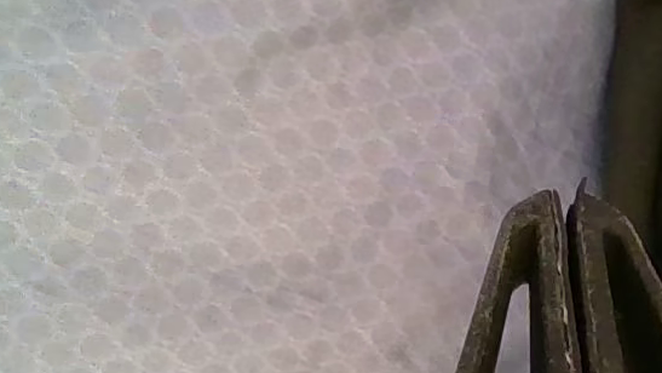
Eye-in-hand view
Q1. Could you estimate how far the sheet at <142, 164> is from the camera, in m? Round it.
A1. 0.18 m.

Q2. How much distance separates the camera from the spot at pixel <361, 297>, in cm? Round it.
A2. 20 cm.

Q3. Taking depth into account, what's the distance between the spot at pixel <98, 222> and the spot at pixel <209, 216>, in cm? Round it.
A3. 2 cm.

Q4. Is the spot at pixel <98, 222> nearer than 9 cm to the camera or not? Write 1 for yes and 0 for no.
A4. 0

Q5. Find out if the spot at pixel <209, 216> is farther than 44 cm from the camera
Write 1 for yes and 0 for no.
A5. 0

